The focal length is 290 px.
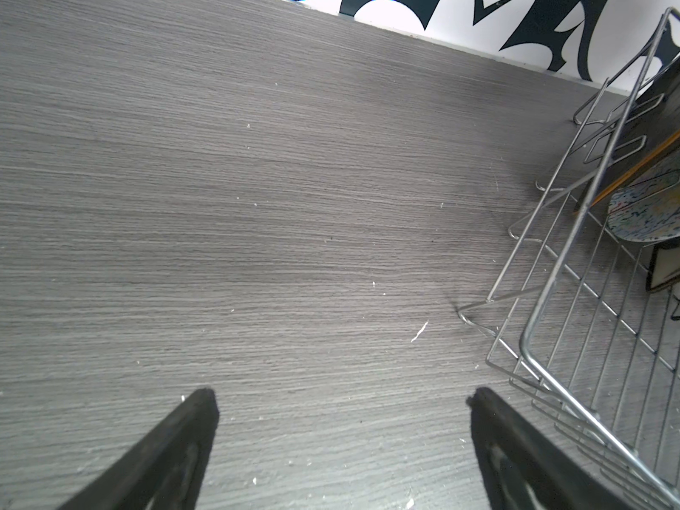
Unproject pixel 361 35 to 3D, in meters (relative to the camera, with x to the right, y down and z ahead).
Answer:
(0.025, -0.242, 0.329)

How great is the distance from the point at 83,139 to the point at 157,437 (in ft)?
0.79

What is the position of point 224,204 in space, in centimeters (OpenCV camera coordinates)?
(-9.4, -3.9, 23.2)

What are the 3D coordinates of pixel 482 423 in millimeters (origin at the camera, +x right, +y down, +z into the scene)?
(43, 48, 88)

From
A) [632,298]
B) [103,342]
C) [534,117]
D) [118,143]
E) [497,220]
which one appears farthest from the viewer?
[534,117]

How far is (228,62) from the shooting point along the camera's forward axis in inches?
10.46

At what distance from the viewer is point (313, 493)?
0.662ft

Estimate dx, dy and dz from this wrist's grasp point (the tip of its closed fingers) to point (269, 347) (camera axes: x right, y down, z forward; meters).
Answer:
(-0.052, 0.017, 0.121)

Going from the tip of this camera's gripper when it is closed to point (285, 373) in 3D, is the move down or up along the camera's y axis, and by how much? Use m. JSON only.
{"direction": "down", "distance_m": 0.035}

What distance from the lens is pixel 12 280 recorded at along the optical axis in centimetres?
18.4

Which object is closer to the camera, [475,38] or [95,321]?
[95,321]

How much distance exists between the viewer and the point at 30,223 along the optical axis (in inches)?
7.58

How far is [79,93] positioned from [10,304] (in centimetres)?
15.2

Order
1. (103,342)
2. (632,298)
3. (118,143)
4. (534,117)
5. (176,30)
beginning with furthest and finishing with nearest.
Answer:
(534,117) > (632,298) > (176,30) > (118,143) > (103,342)

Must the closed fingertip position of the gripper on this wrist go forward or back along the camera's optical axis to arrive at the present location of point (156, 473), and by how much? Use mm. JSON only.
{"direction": "back", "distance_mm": 27}

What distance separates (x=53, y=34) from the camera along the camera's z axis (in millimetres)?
227

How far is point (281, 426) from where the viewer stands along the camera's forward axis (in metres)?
0.21

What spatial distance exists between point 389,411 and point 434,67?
1.193 feet

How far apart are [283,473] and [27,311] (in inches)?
7.59

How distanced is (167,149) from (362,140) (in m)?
0.18

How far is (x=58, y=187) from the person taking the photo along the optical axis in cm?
20.1

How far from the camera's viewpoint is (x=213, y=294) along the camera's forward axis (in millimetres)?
214

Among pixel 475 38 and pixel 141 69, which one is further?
pixel 475 38

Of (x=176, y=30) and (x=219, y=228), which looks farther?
(x=176, y=30)

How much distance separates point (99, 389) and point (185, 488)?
0.15 metres

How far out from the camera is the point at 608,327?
310mm

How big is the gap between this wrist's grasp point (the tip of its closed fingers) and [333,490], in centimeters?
15.3
